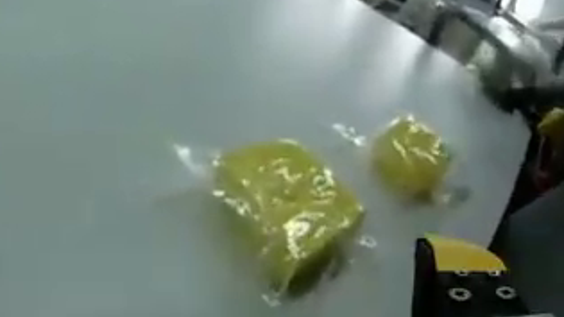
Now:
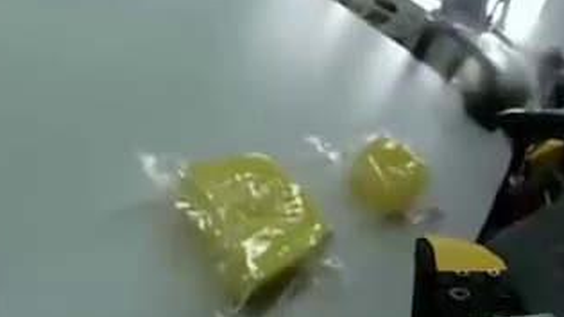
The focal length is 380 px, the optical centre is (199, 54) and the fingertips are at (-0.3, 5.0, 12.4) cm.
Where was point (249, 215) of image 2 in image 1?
[285, 199]
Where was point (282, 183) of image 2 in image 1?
[314, 167]
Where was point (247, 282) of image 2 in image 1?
[289, 263]
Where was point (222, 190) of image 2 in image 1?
[257, 177]
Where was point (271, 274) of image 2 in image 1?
[313, 254]
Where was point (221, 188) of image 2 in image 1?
[255, 175]
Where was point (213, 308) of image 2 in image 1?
[258, 291]
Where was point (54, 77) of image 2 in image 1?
[77, 79]
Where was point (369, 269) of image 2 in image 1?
[402, 248]
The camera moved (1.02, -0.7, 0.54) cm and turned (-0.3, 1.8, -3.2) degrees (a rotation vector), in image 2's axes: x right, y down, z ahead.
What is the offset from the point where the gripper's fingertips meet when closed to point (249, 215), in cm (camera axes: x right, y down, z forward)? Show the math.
Match in image 1: (285, 199)
Lens distortion: too large to triangulate
Estimated depth ≈ 21.4 cm
Right of the camera ≈ 3.0 cm
Down from the camera ≈ 9.7 cm
Offset = (right, down, depth) - fingertips = (3.0, 9.7, 21.4) - (-0.3, 5.0, 12.4) = (3.3, 4.7, 9.0) cm
Would closing now pinch that exact spot? no
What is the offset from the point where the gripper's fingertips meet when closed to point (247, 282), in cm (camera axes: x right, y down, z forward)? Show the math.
Match in image 1: (289, 263)
Lens distortion: too large to triangulate
Estimated depth ≈ 18.0 cm
Right of the camera ≈ 2.6 cm
Down from the camera ≈ 12.5 cm
Offset = (right, down, depth) - fingertips = (2.6, 12.5, 18.0) - (-0.3, 5.0, 12.4) = (2.9, 7.5, 5.6) cm
Would closing now pinch that exact spot? no
